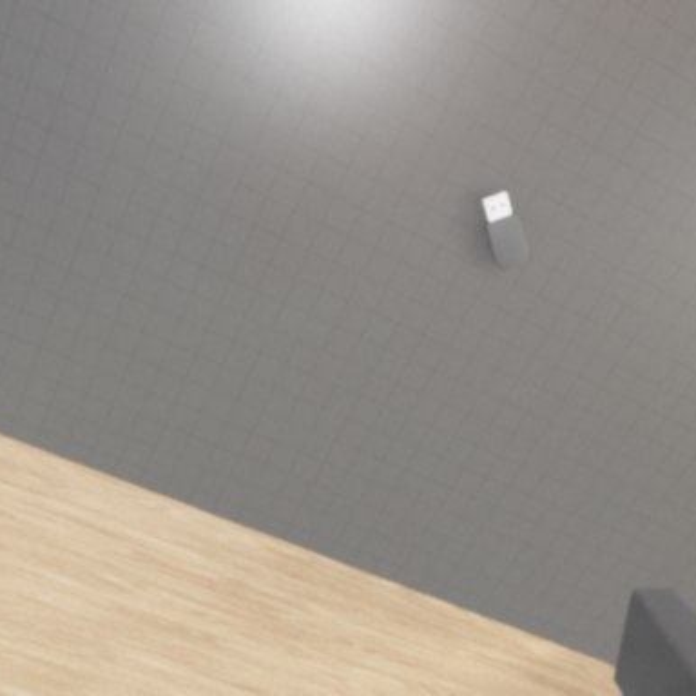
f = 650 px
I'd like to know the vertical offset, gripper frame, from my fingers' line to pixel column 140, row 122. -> Up 71mm
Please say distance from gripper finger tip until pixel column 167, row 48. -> Approximately 292mm
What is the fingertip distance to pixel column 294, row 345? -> Approximately 272mm
